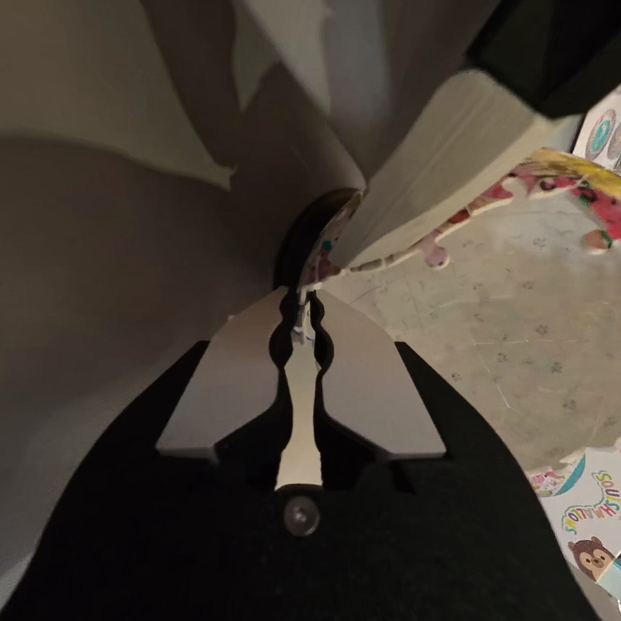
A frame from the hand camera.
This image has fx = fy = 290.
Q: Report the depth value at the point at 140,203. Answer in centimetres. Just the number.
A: 10.2
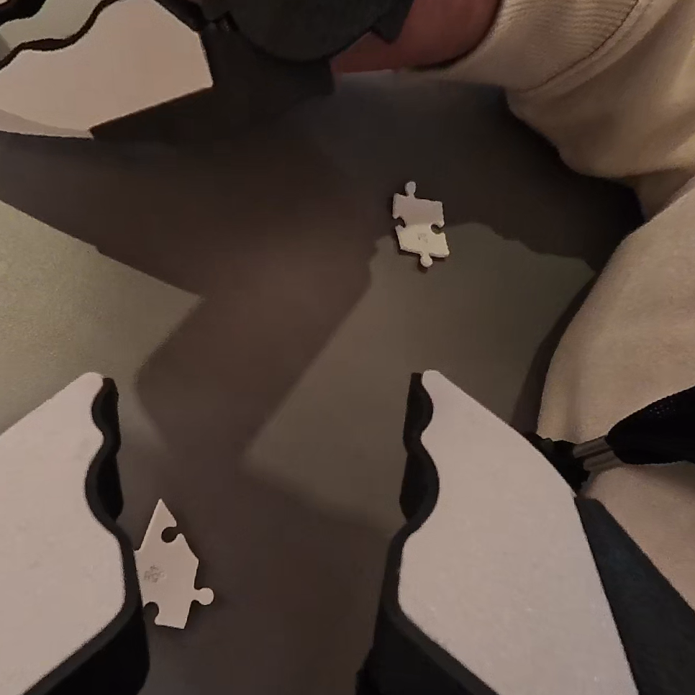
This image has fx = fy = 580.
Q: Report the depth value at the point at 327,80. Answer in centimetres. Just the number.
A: 16.8
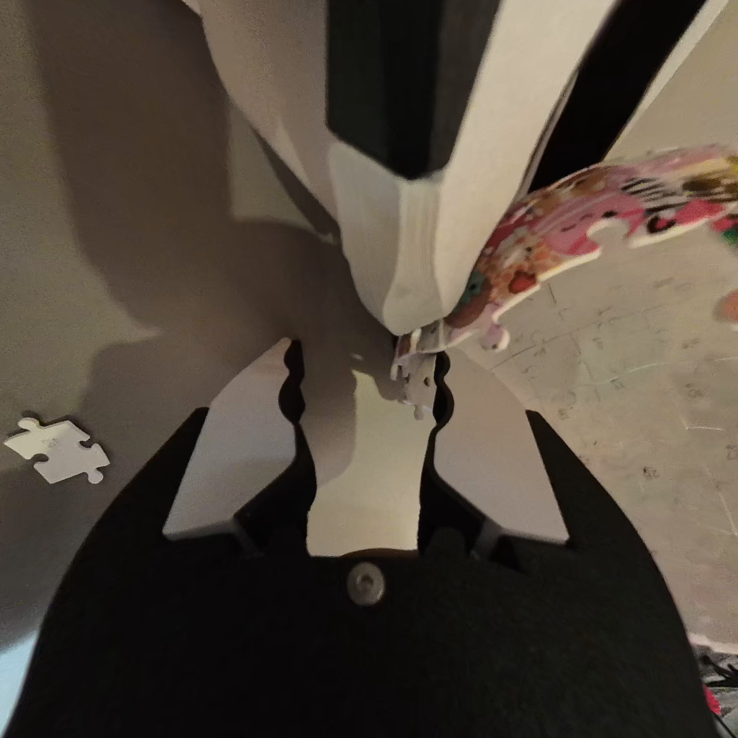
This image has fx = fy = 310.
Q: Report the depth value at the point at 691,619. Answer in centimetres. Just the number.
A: 7.3
